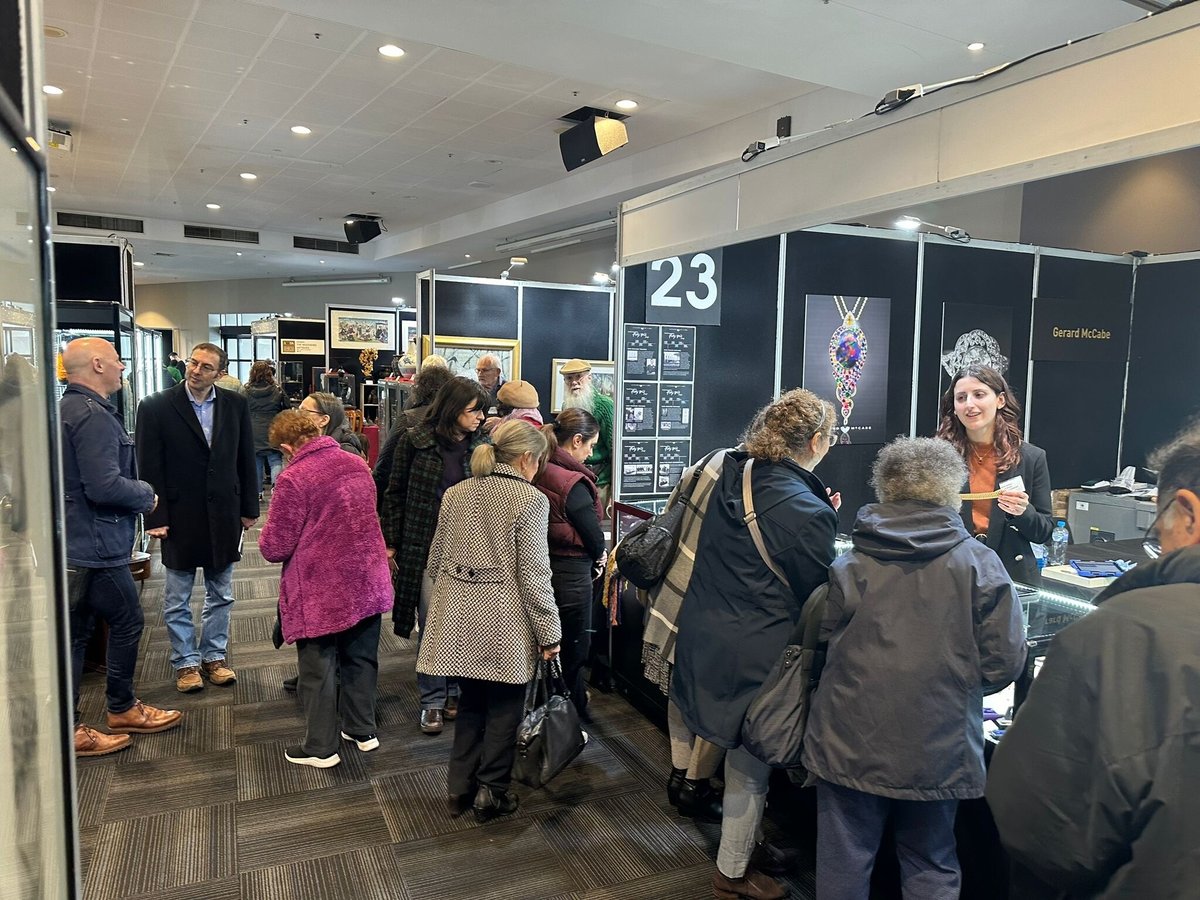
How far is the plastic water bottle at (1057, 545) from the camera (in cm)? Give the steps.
Edges: (1064, 519), (1054, 565)
Real size: about 15.9 cm
Apparent size = sqrt((1064 - 1054)^2 + (565 - 519)^2) = 47 px
Focal length: about 810 px
Distance = focal length * real size / apparent size = 810 * 15.9 / 47 = 274.0 cm
